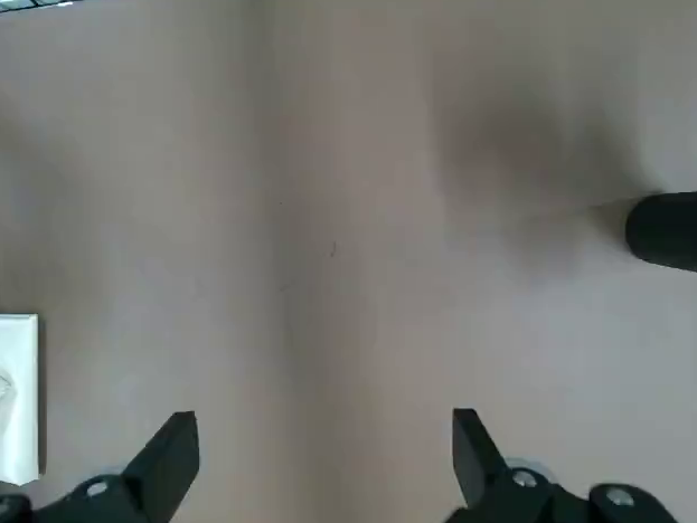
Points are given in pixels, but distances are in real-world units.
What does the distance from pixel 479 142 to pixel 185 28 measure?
422mm

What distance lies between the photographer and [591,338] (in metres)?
0.605

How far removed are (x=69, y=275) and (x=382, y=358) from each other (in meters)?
0.459

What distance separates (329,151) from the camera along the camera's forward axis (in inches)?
23.12

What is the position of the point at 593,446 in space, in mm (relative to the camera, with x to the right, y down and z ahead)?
(356, 269, 621)

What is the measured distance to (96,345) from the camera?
0.624 metres

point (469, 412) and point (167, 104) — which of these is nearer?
point (469, 412)

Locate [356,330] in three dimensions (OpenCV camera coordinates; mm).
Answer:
(11, 97, 612)

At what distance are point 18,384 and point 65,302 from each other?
139 millimetres

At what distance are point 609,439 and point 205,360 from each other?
0.595 meters

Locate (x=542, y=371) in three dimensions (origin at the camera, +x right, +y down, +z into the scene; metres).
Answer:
(0.276, 0.157, 0.612)

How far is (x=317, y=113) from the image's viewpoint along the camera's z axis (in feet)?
1.911

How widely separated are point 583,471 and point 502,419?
144mm

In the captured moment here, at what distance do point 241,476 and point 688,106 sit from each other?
0.811 metres

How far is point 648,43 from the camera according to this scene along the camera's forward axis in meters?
0.562

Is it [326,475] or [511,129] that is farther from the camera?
[326,475]

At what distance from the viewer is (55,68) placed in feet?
1.919

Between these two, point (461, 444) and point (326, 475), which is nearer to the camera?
point (461, 444)

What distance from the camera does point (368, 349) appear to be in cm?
61.5

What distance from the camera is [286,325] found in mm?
614

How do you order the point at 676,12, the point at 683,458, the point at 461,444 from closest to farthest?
the point at 461,444 < the point at 676,12 < the point at 683,458

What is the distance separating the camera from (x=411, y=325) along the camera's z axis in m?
0.610

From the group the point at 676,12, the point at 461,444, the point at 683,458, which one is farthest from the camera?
the point at 683,458
